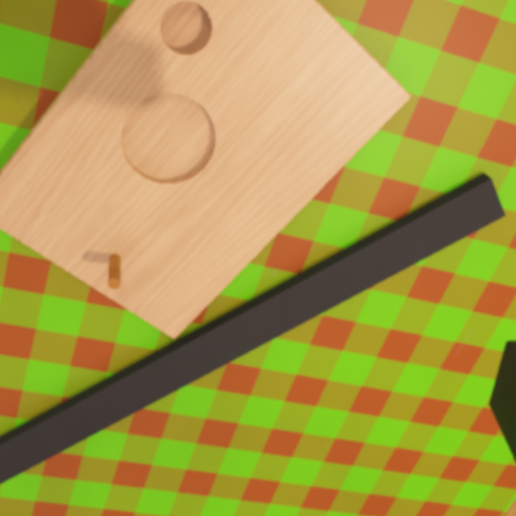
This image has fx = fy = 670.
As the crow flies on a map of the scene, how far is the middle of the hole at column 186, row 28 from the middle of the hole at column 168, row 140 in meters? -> 0.04
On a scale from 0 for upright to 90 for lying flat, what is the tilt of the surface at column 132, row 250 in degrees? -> 90
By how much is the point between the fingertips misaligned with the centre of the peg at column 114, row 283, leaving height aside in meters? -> 0.05
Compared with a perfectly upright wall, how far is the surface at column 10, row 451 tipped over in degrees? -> 90
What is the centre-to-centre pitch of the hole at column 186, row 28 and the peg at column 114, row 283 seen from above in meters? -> 0.09
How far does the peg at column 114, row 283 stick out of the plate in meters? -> 0.02
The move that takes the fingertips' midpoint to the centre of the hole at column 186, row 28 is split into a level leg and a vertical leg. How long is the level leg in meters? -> 0.04
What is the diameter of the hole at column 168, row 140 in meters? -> 0.03
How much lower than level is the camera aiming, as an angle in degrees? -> 59
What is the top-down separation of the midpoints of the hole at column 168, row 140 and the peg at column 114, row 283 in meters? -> 0.05
